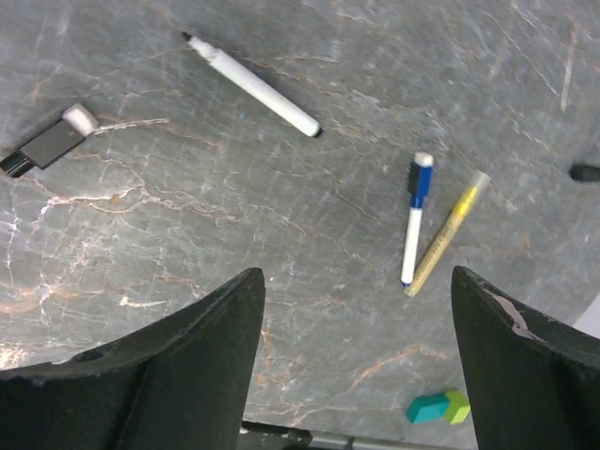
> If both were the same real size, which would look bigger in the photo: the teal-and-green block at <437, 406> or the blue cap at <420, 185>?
the blue cap
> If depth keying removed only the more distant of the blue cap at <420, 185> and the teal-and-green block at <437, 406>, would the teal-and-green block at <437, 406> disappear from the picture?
yes
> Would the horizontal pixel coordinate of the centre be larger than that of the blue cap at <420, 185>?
no
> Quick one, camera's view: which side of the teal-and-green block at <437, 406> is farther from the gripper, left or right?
right
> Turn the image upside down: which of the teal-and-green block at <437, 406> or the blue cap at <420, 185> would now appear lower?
the blue cap
